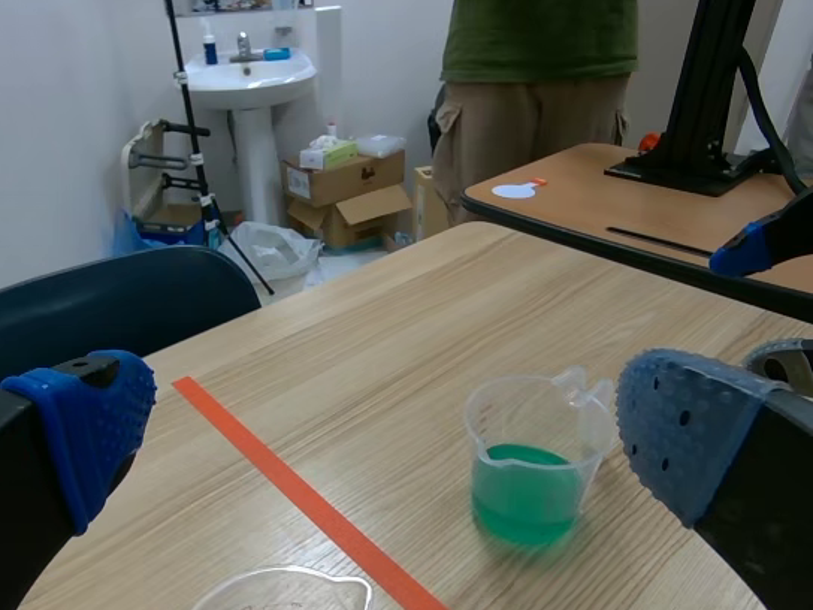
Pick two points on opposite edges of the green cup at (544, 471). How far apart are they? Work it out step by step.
True size: about 11.4 cm
Endpoints: (537, 375), (550, 544)
Size in pixels = sqrt((550 - 537)^2 + (544 - 375)^2) = 169 px
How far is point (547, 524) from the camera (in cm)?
37.8
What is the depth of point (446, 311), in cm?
66.9
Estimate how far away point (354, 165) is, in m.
2.571
